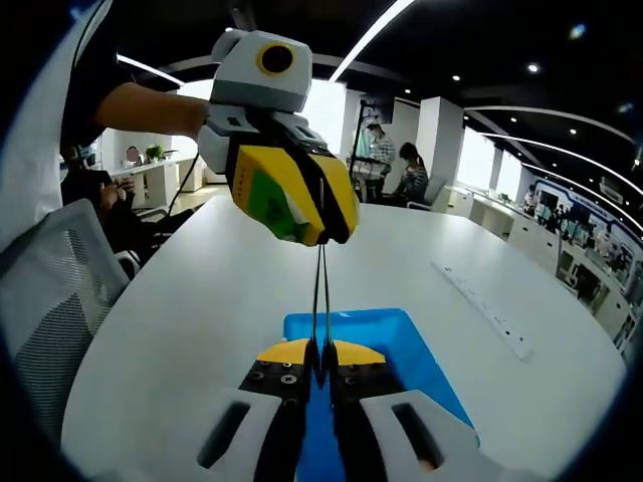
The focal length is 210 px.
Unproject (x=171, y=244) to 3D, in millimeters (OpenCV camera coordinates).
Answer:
(-309, -2, 353)

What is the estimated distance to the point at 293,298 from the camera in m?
0.28

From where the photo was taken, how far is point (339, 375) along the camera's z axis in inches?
2.87

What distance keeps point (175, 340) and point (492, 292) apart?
21.08 inches

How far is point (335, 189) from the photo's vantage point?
0.09 meters

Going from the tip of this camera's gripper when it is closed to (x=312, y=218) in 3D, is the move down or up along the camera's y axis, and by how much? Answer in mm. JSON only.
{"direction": "up", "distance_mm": 71}

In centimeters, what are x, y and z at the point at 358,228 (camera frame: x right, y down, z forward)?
(9.3, -4.5, 55.4)

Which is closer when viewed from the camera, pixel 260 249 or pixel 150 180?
pixel 260 249

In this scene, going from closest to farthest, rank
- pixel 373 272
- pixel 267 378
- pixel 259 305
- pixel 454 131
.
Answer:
pixel 267 378
pixel 259 305
pixel 373 272
pixel 454 131

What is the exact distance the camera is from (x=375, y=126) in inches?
67.38

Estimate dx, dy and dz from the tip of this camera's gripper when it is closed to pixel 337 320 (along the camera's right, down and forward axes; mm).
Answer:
(9, 8, 63)

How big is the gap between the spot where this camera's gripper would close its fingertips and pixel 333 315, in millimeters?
62

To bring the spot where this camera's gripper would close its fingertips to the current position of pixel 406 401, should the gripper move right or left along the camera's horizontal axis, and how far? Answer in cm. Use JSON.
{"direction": "right", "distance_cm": 2.3}

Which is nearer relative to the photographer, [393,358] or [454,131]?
[393,358]

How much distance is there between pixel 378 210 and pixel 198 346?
710mm

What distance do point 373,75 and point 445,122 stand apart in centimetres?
169.5

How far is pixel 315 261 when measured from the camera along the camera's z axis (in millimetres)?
374

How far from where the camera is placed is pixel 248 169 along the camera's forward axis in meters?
0.08

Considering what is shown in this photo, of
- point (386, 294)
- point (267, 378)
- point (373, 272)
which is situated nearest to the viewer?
point (267, 378)

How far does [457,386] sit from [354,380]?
0.19 meters

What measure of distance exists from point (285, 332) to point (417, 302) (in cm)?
21.7

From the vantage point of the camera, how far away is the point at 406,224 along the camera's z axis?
2.116 ft

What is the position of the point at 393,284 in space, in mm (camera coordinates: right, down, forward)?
(116, 65, 334)

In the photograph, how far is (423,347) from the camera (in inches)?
6.23

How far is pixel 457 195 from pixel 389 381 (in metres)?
3.52

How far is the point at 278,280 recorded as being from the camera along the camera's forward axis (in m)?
0.31

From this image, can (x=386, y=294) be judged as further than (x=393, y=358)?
Yes
